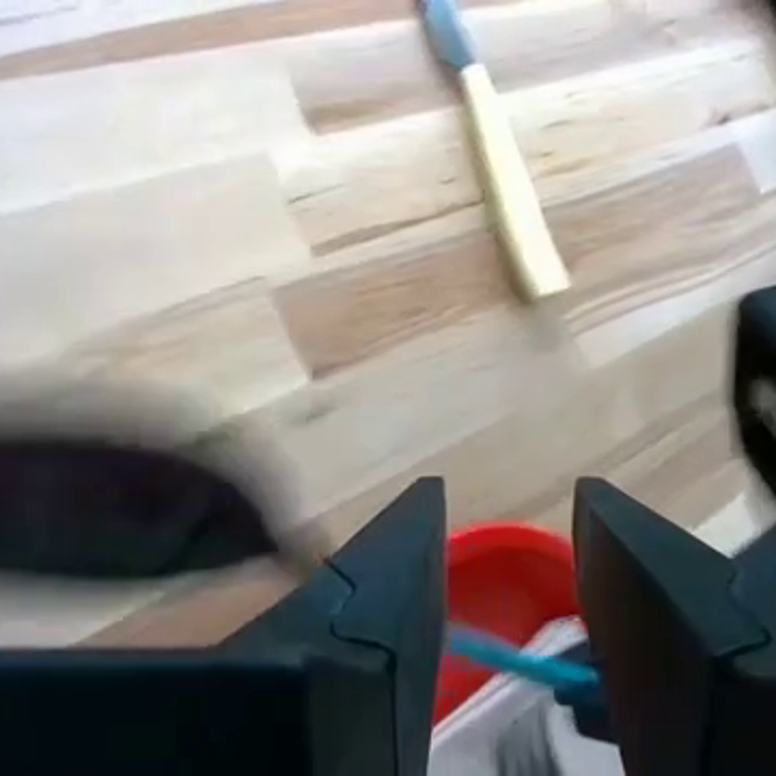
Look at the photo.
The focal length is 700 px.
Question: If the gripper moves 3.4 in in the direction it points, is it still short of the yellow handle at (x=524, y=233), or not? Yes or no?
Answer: Yes.

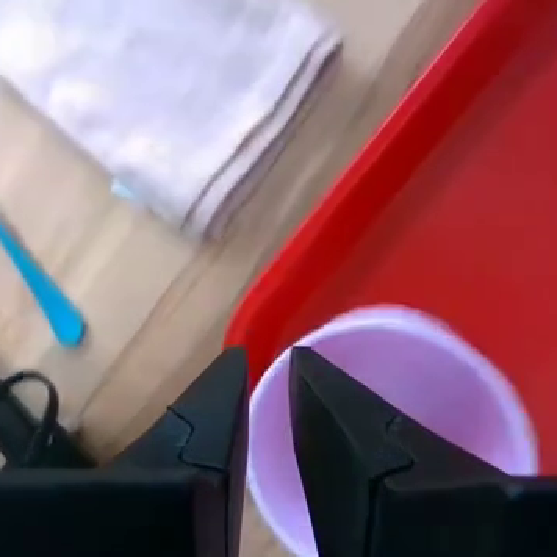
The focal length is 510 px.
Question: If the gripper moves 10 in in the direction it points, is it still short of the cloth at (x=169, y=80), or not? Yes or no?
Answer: No.

